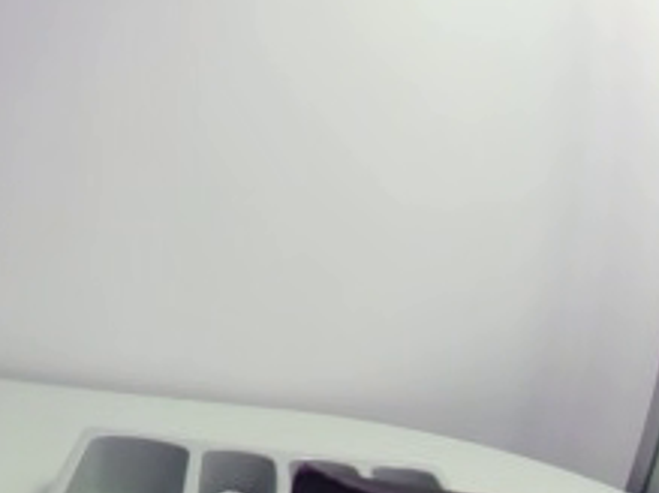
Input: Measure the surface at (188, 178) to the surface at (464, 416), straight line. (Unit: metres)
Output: 0.471m
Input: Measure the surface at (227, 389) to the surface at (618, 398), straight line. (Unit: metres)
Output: 0.580m
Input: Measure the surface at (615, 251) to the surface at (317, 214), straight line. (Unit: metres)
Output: 0.439m
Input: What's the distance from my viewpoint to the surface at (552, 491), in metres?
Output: 0.658m
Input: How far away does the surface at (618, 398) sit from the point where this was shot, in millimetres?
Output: 939mm
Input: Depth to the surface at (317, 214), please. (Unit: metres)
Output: 0.808m
